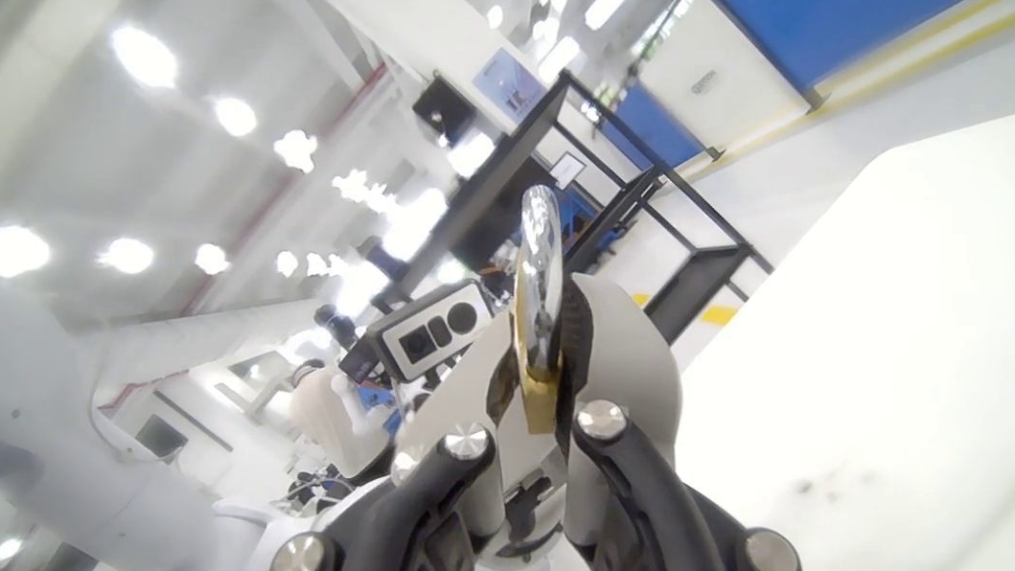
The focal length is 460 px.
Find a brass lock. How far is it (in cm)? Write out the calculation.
Location: (536, 399)
Edges: (510, 309), (560, 310)
Size in the image = √((560 − 510)² + (310 − 309)²) = 50 px
Physical size ≈ 1.2 cm
Distance = focal length × physical size ÷ size in the image = 460 × 1.2 ÷ 50 = 11.0 cm
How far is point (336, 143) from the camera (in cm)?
489.4
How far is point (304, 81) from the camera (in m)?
4.13
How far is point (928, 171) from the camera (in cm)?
47.6
